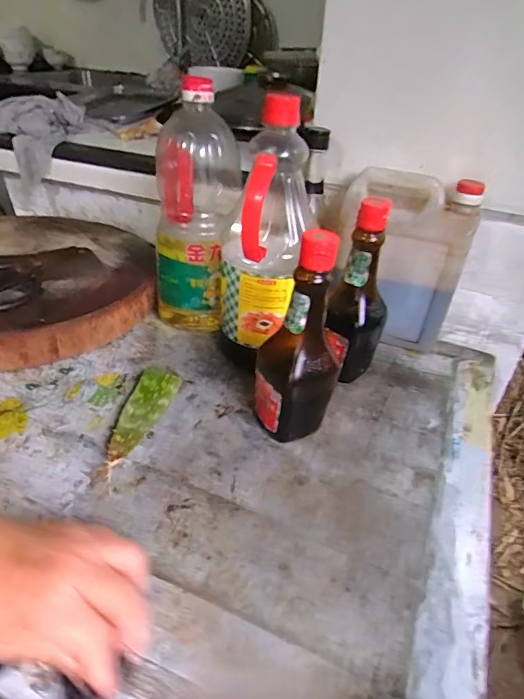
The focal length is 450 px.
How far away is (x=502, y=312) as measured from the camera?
24.36 inches

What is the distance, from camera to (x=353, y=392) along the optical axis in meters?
0.531

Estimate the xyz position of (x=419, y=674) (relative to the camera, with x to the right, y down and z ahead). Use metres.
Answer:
(0.105, 0.216, 0.298)

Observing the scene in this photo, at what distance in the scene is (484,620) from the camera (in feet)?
1.125

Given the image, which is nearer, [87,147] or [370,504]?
[370,504]

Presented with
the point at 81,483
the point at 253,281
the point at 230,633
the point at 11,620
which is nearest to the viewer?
the point at 11,620

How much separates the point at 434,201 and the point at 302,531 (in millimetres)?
396

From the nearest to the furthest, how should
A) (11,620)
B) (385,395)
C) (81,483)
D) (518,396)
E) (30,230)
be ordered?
(11,620) < (81,483) < (385,395) < (30,230) < (518,396)

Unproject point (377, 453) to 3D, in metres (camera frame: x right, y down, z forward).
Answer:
(0.117, 0.106, 0.455)

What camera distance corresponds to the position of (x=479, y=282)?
1.992 feet

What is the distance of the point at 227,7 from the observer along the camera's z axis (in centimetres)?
136.0

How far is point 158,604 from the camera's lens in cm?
31.5

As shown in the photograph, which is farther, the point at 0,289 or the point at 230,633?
the point at 0,289

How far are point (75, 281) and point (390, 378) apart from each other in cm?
42.5

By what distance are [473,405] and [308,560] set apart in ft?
1.010

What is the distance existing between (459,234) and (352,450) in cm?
27.4

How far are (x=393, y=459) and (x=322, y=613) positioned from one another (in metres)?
0.176

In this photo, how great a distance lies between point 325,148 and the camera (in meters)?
0.533

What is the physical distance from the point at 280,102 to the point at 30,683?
1.584ft

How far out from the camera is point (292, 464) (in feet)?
1.419

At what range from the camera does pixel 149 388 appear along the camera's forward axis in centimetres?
48.2

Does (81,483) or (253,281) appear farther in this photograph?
(253,281)

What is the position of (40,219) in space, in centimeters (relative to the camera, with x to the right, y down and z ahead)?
(-37.9, -22.2, 76.4)
